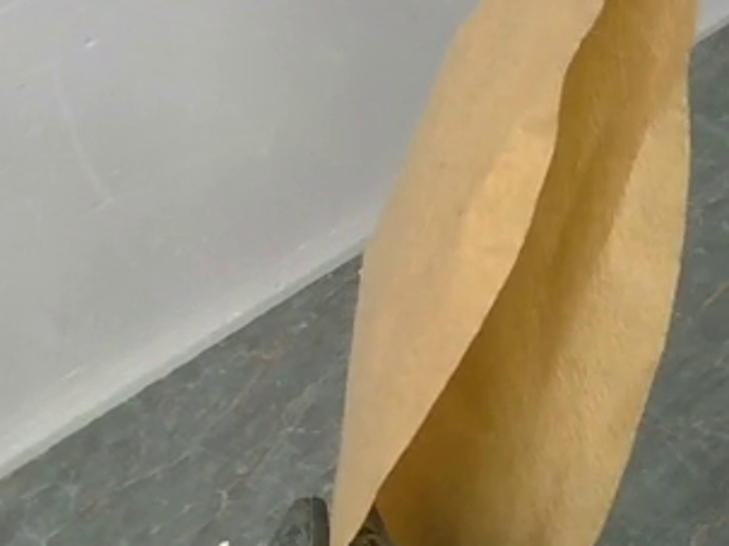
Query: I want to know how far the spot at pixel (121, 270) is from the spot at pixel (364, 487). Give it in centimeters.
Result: Approximately 56.0 cm.
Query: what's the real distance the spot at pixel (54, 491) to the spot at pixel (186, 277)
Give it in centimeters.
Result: Approximately 16.0 cm.
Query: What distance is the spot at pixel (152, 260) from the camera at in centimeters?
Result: Approximately 65.9 cm.
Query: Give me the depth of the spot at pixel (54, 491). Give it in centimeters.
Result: Approximately 64.0 cm.
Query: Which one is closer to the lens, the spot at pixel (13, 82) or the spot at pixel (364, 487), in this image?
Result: The spot at pixel (364, 487).
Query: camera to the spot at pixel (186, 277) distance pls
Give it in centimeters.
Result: Approximately 67.5 cm.
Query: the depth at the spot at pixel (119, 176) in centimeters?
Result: Approximately 62.2 cm.
